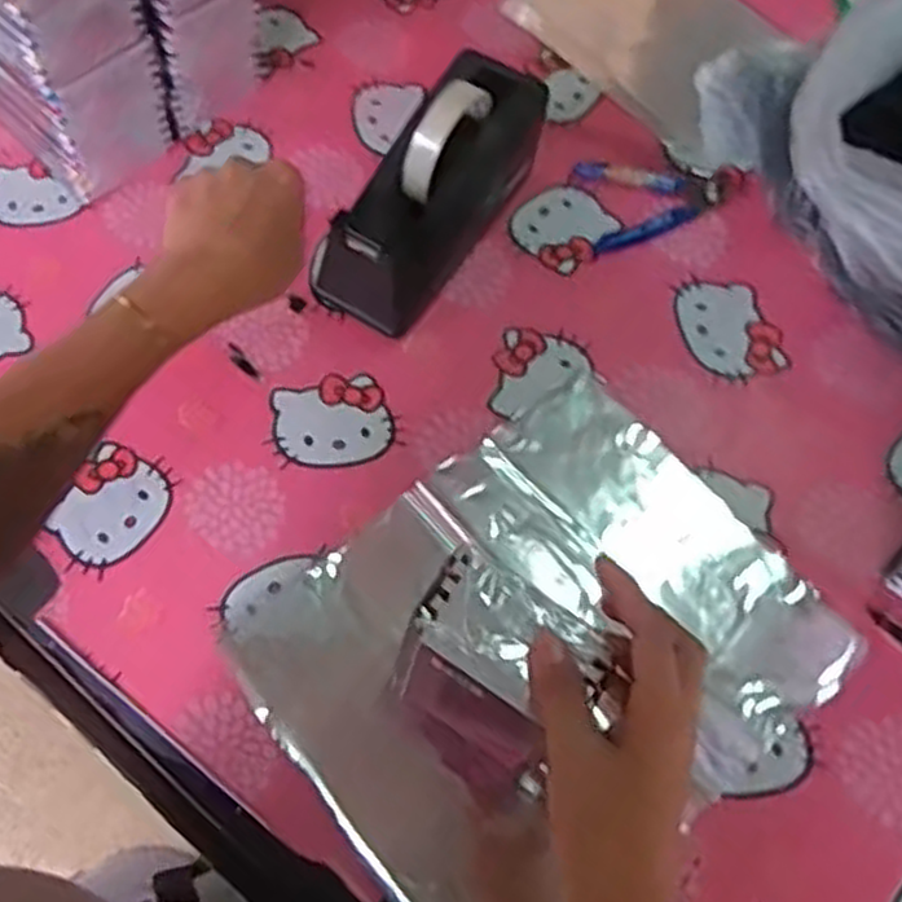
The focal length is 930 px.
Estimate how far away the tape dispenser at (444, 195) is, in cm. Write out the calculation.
Edge pixels: (524, 72), (341, 314)
Real size ~ 21.9 cm
Size in the image = sqrt((524 - 341)**2 + (314 - 72)**2) = 303 px
Depth = focal length * real size / size in the image = 930 * 21.9 / 303 = 67.2 cm
